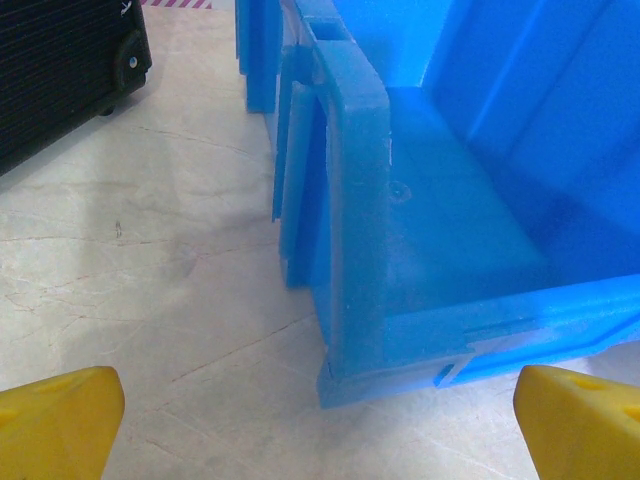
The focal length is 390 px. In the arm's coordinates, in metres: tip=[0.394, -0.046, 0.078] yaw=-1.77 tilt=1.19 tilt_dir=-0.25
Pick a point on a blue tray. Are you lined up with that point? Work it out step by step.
Blue tray: pixel (350, 250)
Spot straight below the gripper: (293, 455)
Error right in the picture: about 0.002 m
Error up in the picture: about 0.015 m
Picture right, in the arm's axes = (cos(yaw), sin(yaw)) = (cos(-1.77), sin(-1.77)) = (-0.198, -0.980)
Picture up, in the arm's axes = (-sin(yaw), cos(yaw)) = (0.980, -0.198)
Move = error right * picture right + error up * picture up = 0.002 * (-0.198, -0.980) + 0.015 * (0.980, -0.198) = (0.014, -0.005) m
Goal = tip + move = (0.394, -0.046) + (0.014, -0.005) = (0.408, -0.051) m
Distance to move = sqrt(0.014^2 + (-0.005)^2) = 0.015 m
Lined up (within 0.02 m)? 0.015 < 0.02, so yes
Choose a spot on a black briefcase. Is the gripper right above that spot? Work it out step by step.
Black briefcase: pixel (60, 70)
Spot straight below the gripper: (293, 455)
Error right in the picture: about -0.123 m
Error up in the picture: about 0.152 m
Picture right, in the arm's axes = (cos(yaw), sin(yaw)) = (cos(-1.77), sin(-1.77)) = (-0.198, -0.980)
Picture up, in the arm's axes = (-sin(yaw), cos(yaw)) = (0.980, -0.198)
Move = error right * picture right + error up * picture up = -0.123 * (-0.198, -0.980) + 0.152 * (0.980, -0.198) = (0.173, 0.090) m
Goal = tip + move = (0.394, -0.046) + (0.173, 0.090) = (0.567, 0.044) m
Distance to move = sqrt(0.173^2 + 0.090^2) = 0.195 m
Lined up (within 0.02 m)? 0.195 >= 0.02, so no
